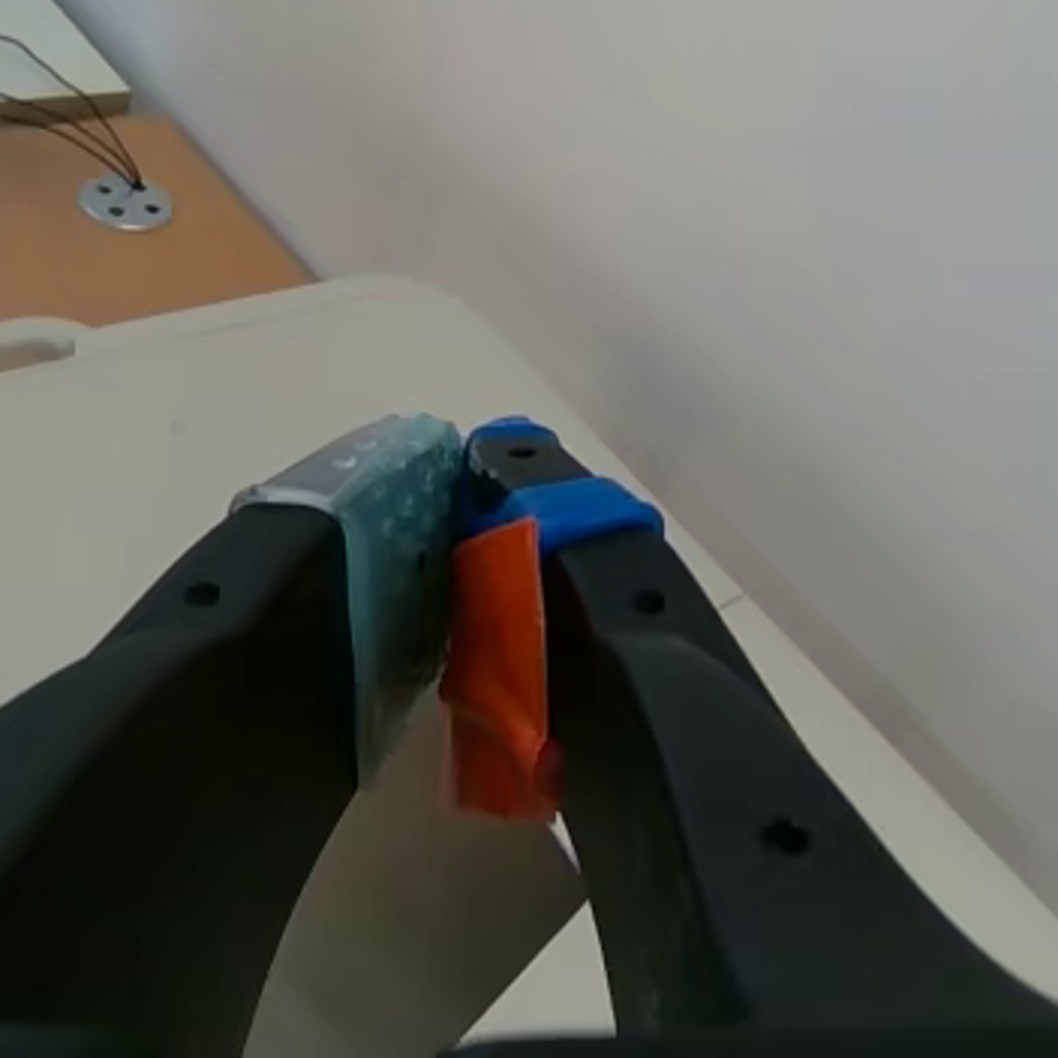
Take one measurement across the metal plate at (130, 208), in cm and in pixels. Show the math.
Physical size: about 6.8 cm
Opposite edges: (82, 202), (169, 202)
Size in pixels = 169 - 82 = 87 px
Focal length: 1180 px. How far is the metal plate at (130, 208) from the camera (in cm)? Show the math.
Depth = focal length * physical size / size in pixels = 1180 * 6.8 / 87 = 92.2 cm
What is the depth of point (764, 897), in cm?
6.2
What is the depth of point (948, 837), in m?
0.52
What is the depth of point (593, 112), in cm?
74.0
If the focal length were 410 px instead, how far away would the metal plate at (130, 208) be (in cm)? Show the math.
Depth = focal length * physical size / size in pixels = 410 * 6.8 / 87 = 32.0 cm
